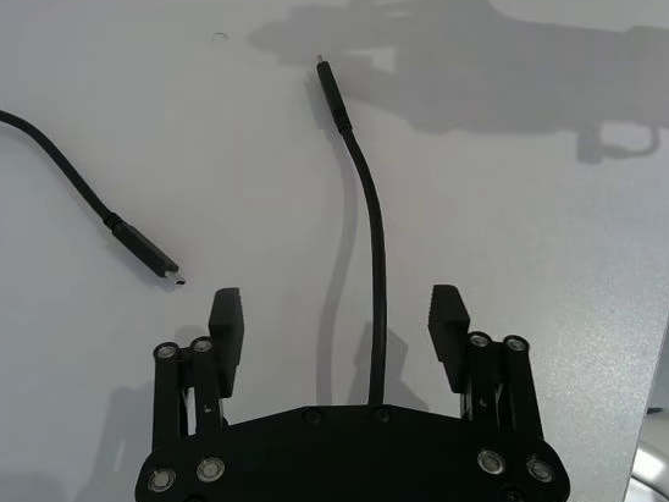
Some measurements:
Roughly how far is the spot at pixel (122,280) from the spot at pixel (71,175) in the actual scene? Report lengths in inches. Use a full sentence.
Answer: Measured in 3D, the distance from the spot at pixel (122,280) to the spot at pixel (71,175) is 1.9 inches.
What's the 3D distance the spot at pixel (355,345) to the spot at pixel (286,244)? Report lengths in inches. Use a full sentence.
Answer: The estimated distance from the spot at pixel (286,244) to the spot at pixel (355,345) is 1.9 inches.
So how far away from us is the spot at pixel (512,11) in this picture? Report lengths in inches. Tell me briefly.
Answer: The depth of the spot at pixel (512,11) is 10.8 inches.
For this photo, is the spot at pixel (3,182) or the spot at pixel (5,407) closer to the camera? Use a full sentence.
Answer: Of the spot at pixel (3,182) and the spot at pixel (5,407), the camera is closer to the spot at pixel (5,407).
